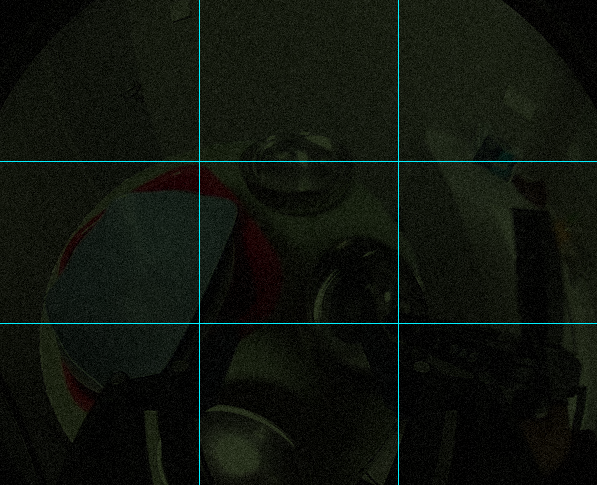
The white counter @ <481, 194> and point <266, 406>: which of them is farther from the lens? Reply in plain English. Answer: Looks like the white counter @ <481, 194>.
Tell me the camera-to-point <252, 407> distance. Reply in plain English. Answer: 198 millimeters.
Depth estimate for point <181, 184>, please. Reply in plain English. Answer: Estimated at 289 millimeters.
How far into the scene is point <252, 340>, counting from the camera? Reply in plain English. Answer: Estimated at 237 millimeters.
